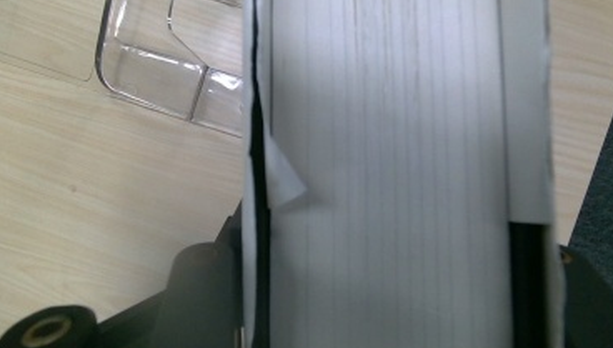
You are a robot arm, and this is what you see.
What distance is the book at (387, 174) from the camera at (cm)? 6.7
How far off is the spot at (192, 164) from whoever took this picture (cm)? 29.9
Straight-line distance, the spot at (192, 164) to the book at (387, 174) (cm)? 25.6
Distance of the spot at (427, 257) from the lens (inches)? 2.6
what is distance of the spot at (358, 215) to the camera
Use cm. 6.8
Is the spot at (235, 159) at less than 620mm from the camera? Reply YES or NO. YES
